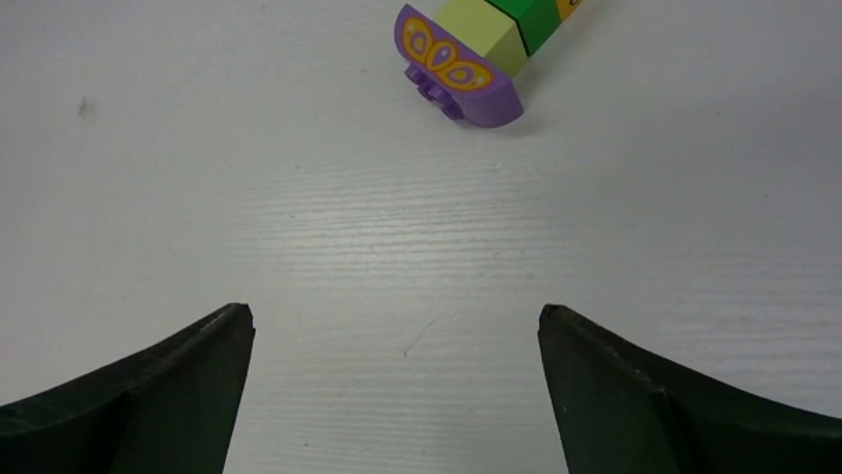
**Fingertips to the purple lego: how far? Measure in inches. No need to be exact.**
4in

